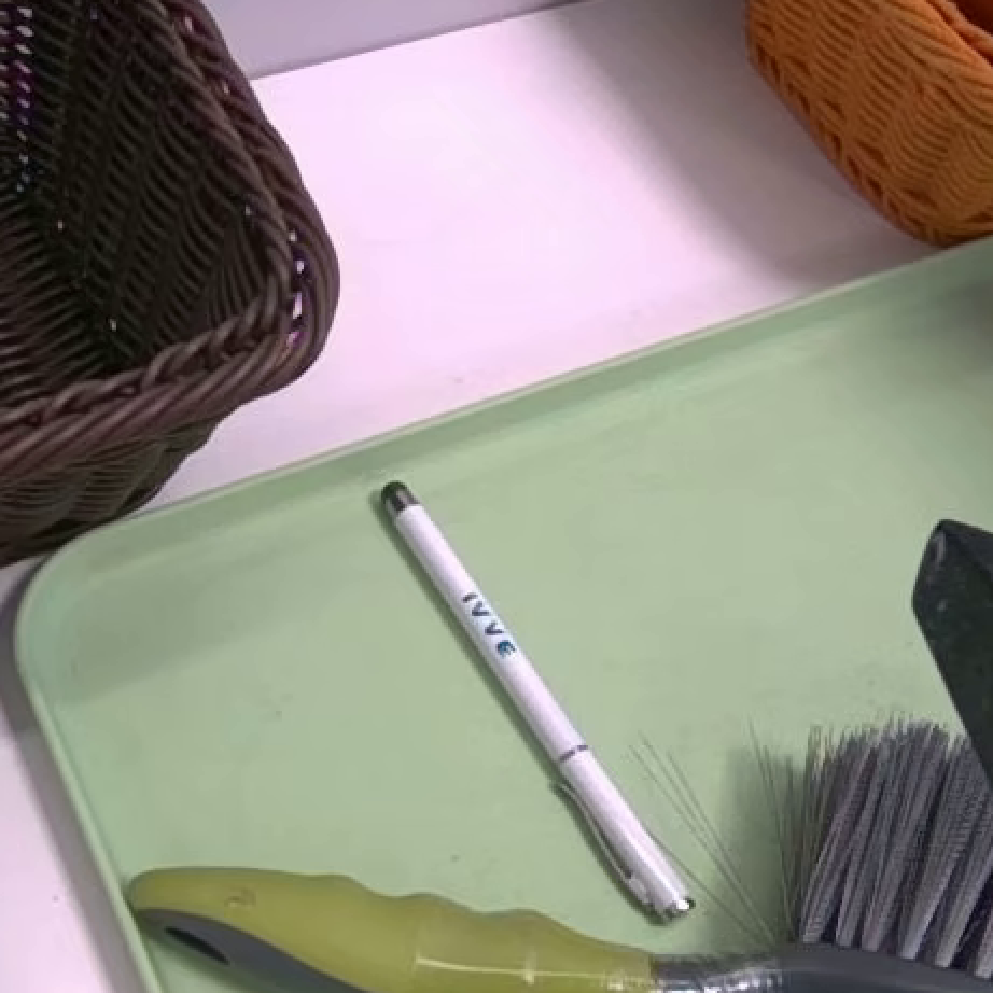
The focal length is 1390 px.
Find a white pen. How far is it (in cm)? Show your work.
Pixel: (642, 866)
Edge pixels: (381, 493), (678, 917)
Apparent span = sqrt((678 - 381)**2 + (917 - 493)**2) = 518 px
Physical span ~ 13.7 cm
Distance from the camera = focal length * physical span / apparent span = 1390 * 13.7 / 518 = 36.8 cm
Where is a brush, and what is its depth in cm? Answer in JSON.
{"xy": [920, 985], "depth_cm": 29.1}
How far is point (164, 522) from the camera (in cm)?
37.5
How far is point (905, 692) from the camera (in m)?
0.37
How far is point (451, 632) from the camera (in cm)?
37.3
